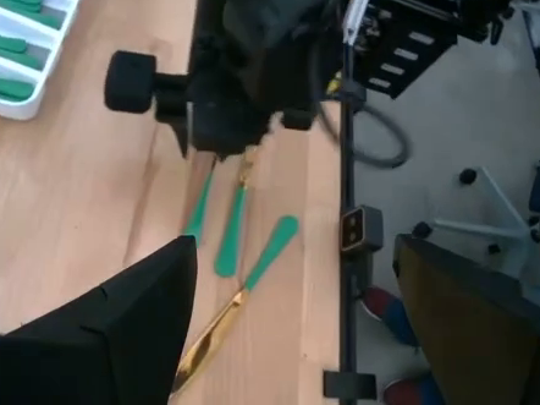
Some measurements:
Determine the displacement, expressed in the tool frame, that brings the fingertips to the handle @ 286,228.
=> 0.020 metres right, then 0.140 metres down, then 0.312 metres forward
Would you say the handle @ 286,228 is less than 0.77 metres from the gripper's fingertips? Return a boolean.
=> True
